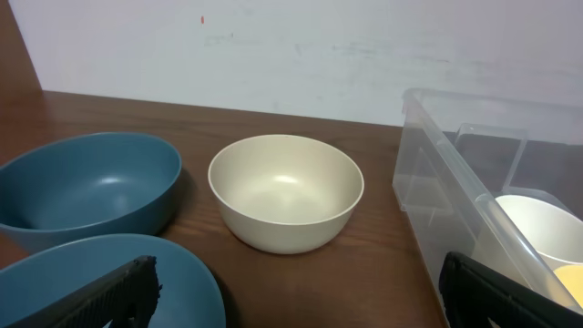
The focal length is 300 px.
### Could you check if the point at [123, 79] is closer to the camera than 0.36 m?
nope

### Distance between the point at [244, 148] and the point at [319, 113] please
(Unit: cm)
28.6 cm

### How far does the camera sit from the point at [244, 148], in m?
0.360 m

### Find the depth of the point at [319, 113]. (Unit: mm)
608 mm

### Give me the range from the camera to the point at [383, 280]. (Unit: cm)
28.7 cm

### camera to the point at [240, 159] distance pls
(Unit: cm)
35.6 cm

